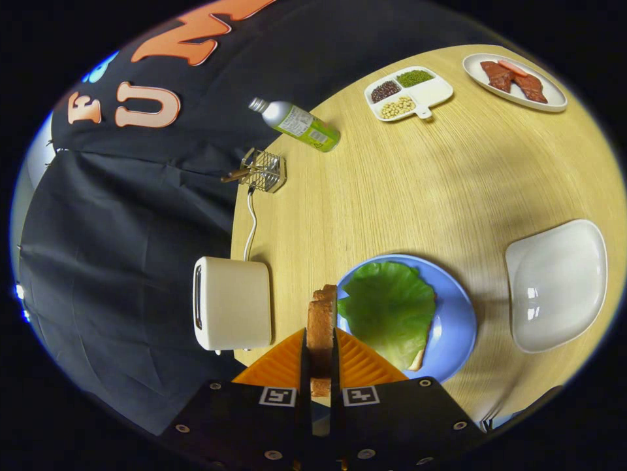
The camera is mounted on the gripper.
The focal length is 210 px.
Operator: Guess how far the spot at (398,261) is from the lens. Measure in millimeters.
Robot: approximately 235 millimetres
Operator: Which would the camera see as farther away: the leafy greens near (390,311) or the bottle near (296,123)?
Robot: the bottle
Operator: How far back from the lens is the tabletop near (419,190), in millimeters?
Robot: approximately 251 millimetres
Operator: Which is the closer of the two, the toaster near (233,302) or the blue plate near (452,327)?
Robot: the blue plate
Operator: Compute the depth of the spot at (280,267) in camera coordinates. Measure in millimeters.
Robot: approximately 460 millimetres
